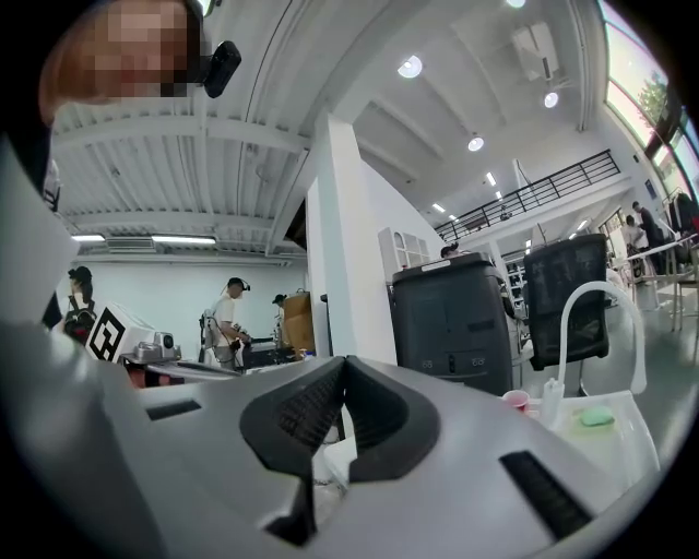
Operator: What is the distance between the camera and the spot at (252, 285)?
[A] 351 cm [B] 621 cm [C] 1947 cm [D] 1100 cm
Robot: [A]
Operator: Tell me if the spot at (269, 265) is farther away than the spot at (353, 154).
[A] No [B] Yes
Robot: [B]
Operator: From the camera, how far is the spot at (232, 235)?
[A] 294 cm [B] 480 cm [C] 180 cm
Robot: [A]
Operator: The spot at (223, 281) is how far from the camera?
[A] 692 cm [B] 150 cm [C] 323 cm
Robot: [C]
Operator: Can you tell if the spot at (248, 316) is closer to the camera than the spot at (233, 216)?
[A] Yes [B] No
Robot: [B]
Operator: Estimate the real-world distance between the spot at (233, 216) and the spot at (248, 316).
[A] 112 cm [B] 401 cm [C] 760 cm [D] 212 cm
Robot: [D]
